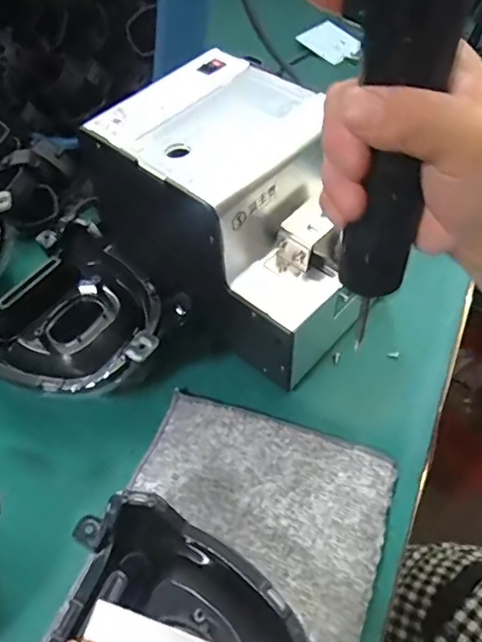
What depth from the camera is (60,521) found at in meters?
0.32

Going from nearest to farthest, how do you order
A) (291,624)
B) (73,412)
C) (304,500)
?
(291,624), (304,500), (73,412)

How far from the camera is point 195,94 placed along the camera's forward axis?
34.0cm

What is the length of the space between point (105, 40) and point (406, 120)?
39.3 centimetres

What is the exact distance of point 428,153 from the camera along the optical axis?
18.6cm

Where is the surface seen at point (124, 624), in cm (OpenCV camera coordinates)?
(-5.0, 13.0, 21.7)

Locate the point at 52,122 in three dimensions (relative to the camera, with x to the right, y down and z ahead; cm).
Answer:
(-17.6, -18.6, 47.4)

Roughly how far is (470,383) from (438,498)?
0.30m

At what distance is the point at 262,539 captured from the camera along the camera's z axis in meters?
0.30

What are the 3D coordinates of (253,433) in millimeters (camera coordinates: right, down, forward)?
(8, 76, 340)

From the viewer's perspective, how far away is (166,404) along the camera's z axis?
14.13 inches

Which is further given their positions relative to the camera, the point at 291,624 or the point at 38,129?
the point at 38,129

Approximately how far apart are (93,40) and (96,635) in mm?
485

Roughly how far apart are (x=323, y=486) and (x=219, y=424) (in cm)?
7.9

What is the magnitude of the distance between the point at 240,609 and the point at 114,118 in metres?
0.29

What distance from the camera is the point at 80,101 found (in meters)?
0.47

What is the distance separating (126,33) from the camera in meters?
0.48

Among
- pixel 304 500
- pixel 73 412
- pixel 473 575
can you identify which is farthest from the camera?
pixel 473 575

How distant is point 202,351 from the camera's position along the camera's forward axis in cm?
37.2

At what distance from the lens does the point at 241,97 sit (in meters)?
0.34

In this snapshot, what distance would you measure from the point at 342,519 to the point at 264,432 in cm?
7.2

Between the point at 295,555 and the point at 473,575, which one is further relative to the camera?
the point at 473,575
